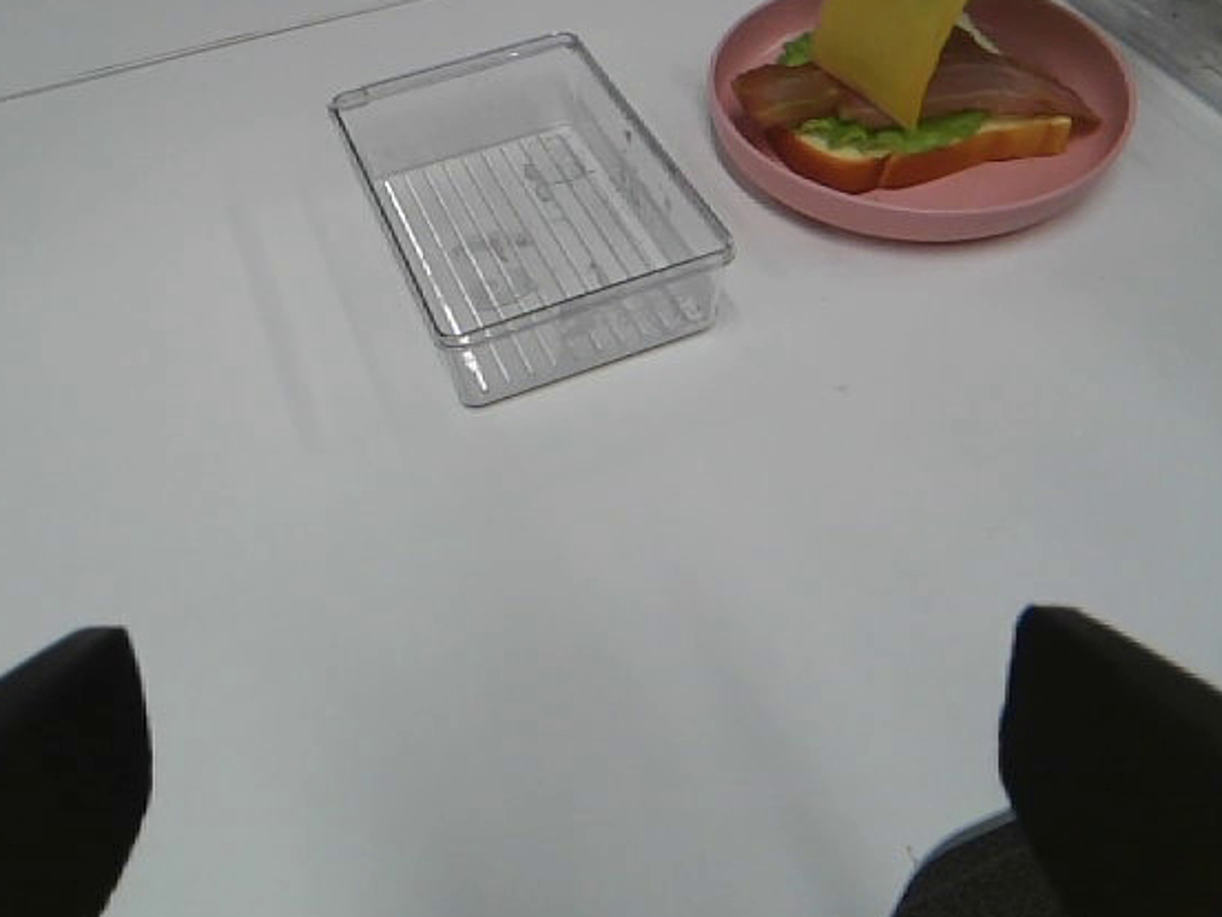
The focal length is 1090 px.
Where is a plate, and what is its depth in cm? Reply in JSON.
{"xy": [995, 198], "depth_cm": 53.7}
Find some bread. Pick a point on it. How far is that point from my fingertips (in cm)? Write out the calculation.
Where the fingertips would meet: pixel (569, 693), depth: about 12.1 cm
Bread: pixel (1008, 134), depth: about 54.0 cm
Ahead = object depth - fingertip depth = 54.0 - 12.1 = 41.9 cm
Right of the fingertips: about 21.5 cm
Down from the fingertips: about -16.5 cm
Total distance = sqrt(ahead^2 + right^2 + down^2) = sqrt(41.9^2 + 21.5^2 + (-16.5)^2) = 49.9 cm
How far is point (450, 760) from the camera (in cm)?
37.0
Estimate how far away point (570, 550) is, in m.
0.422
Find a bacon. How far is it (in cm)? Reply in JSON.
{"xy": [975, 78], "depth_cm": 54.7}
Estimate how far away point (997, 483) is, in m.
0.432
